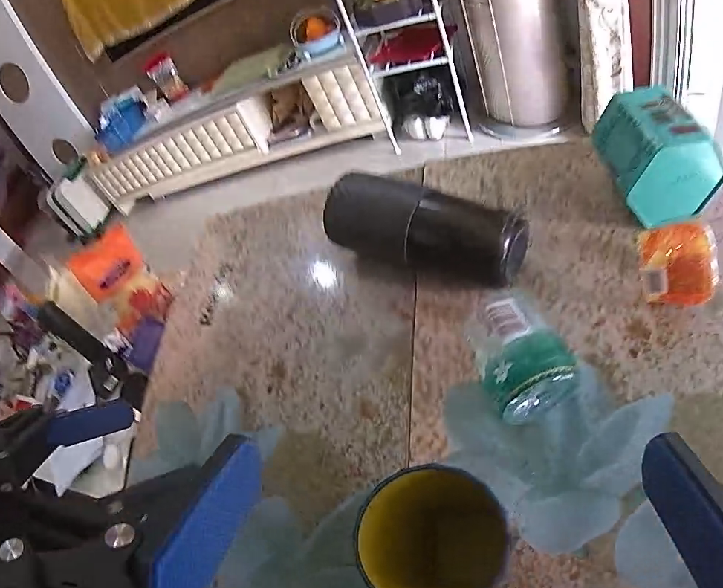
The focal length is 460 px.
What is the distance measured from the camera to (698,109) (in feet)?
4.355

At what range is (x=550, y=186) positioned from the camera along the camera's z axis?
42.4 cm

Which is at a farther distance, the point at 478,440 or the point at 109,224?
the point at 109,224

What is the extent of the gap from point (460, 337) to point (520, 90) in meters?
1.541

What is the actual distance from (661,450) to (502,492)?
0.223 m

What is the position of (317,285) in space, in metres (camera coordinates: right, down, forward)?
(-0.045, -0.008, 0.466)

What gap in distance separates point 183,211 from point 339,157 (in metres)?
1.015

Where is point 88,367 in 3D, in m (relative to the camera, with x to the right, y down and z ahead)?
(-0.750, 0.186, 1.059)

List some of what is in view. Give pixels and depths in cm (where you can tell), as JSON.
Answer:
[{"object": "black tumbler", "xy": [426, 241], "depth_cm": 36.4}, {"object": "orange packet", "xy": [678, 263], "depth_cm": 26.4}, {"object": "teal box", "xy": [660, 163], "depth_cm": 29.0}, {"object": "green glass jar", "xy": [526, 371]}]

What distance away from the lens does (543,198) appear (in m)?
0.419

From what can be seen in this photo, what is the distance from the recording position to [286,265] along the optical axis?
0.506 meters

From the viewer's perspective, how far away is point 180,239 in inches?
91.80

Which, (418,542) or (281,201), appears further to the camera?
(281,201)

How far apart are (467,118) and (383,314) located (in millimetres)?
1729

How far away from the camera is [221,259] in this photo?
22.30 inches

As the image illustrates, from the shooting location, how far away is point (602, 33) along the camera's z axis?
1.156 m

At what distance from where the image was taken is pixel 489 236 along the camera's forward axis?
336 millimetres

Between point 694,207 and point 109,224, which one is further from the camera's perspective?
point 109,224
